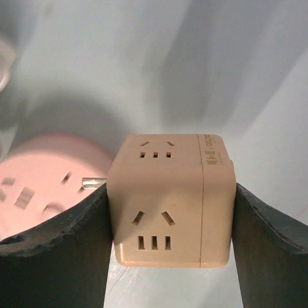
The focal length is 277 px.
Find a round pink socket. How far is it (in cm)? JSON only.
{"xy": [36, 183], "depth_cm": 18.5}
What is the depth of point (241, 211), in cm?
11.3
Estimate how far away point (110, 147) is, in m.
0.21
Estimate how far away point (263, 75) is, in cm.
18.4
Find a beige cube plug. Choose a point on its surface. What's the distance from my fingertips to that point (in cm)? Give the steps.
Where the fingertips would meet: pixel (171, 187), depth ≈ 14.9 cm
Beige cube plug: pixel (171, 199), depth ≈ 12.4 cm
Ahead = object depth − fingertip depth = 12.4 − 14.9 = -2.5 cm
Right of the fingertips ≈ 0.0 cm
Down from the fingertips ≈ 0.2 cm
Straight-line distance = √(ahead² + right² + down²) = √((-2.5)² + 0.0² + 0.2²) = 2.5 cm
